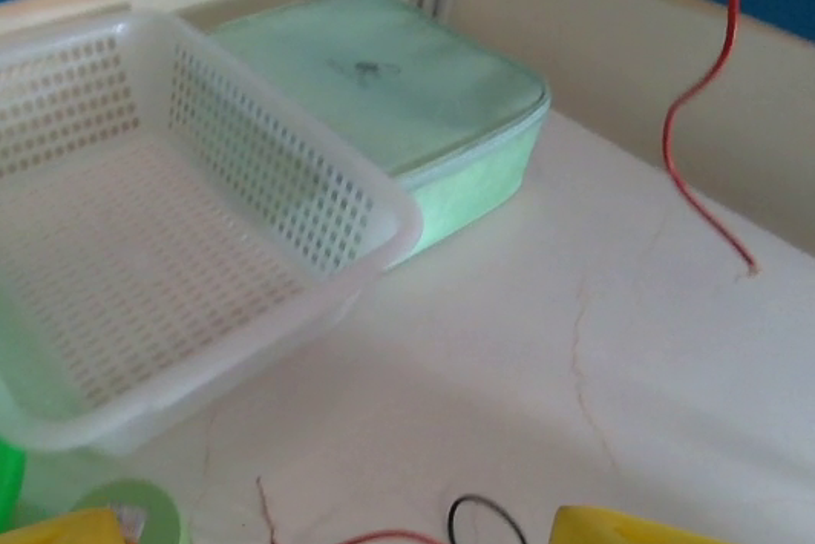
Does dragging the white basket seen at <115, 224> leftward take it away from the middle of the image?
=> yes
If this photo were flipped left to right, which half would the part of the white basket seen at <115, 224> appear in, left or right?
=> right
